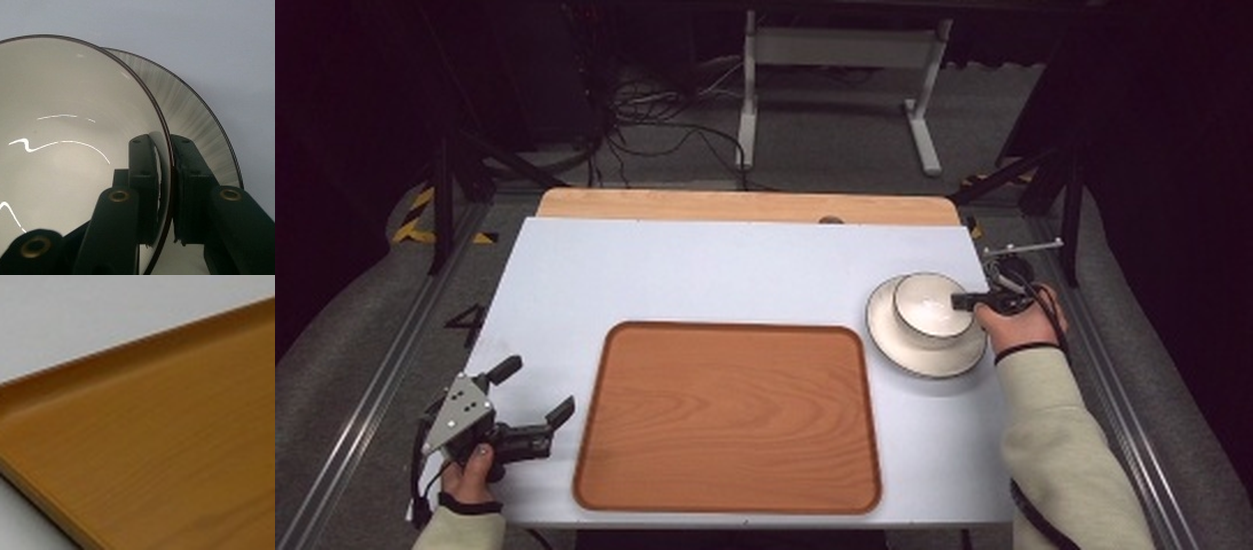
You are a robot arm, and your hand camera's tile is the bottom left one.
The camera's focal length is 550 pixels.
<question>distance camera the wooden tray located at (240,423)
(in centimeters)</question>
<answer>26</answer>
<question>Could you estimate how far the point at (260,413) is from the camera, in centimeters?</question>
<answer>27</answer>
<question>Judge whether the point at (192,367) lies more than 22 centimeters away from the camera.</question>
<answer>yep</answer>
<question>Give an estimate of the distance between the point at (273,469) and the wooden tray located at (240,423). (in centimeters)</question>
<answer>3</answer>
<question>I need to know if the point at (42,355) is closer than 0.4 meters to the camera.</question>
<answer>yep</answer>
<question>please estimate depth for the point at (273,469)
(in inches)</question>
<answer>9</answer>
